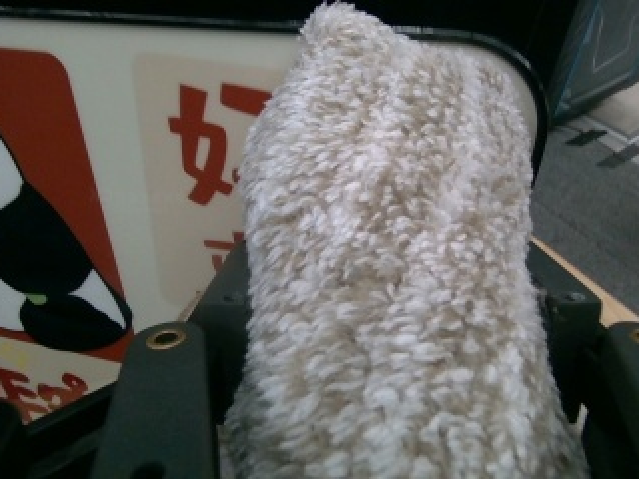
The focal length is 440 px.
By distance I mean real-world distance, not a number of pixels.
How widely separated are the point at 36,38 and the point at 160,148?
0.165 feet

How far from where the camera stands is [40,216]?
0.607 ft

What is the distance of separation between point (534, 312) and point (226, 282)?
5.6cm

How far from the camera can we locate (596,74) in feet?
4.697

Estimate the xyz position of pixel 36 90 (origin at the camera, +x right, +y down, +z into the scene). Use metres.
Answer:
(-0.097, -0.051, 0.155)

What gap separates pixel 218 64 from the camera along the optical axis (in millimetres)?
133

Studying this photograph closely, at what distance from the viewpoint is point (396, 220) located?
72 mm

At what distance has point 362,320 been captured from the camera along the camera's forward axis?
0.217 feet

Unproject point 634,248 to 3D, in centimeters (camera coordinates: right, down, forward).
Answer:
(89.9, 2.6, 118.1)

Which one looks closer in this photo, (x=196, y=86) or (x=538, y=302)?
(x=538, y=302)

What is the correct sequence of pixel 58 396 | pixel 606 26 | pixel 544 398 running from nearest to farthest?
pixel 544 398, pixel 58 396, pixel 606 26

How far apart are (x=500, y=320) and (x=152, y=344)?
0.055 meters

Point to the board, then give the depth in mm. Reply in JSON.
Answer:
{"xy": [122, 128], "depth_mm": 154}

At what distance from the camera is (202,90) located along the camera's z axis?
0.139 metres

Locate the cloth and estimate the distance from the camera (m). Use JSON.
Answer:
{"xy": [392, 260], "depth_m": 0.069}

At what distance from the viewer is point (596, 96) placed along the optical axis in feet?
5.019

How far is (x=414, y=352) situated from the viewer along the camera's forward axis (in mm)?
63

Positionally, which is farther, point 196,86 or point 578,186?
point 578,186

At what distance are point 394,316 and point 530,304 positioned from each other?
0.083 ft
